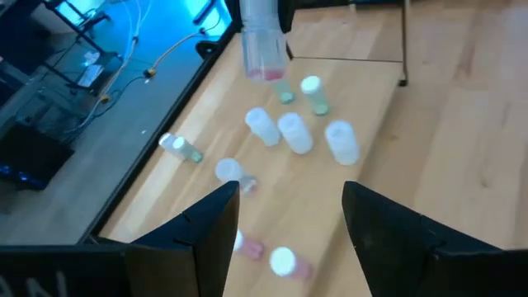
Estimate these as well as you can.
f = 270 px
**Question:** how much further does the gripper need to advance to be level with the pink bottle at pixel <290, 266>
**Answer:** around 0.106 m

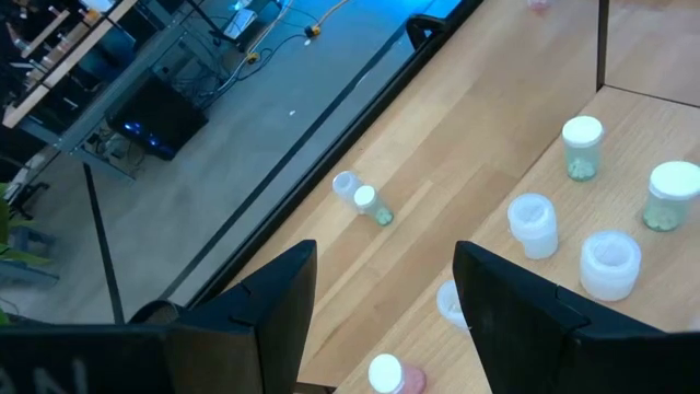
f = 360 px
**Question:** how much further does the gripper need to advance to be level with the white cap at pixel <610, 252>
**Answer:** around 0.108 m

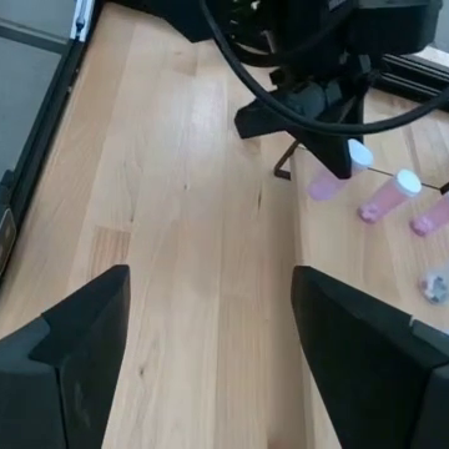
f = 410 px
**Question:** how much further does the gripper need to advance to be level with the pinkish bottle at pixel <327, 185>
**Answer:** around 0.307 m

